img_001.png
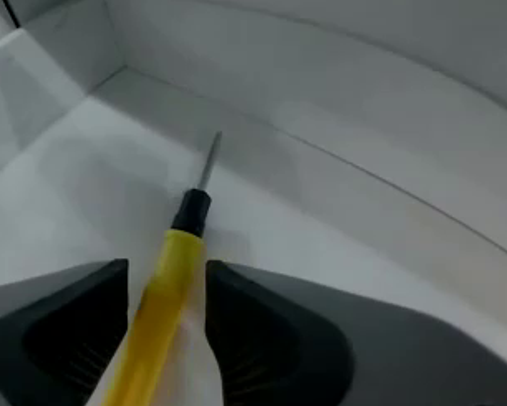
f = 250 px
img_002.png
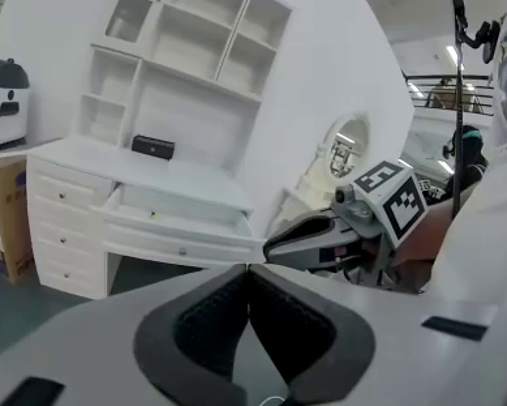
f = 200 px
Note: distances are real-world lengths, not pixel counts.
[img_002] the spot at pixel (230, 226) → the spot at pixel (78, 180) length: 65.8 cm
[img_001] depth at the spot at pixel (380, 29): 3.5 cm
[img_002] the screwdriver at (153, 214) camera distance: 74.6 cm
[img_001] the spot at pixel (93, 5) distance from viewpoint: 12.6 cm
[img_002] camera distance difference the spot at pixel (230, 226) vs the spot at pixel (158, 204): 15.3 cm
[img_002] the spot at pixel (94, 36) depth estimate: 57.6 cm
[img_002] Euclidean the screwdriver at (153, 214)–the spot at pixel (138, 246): 21.9 cm
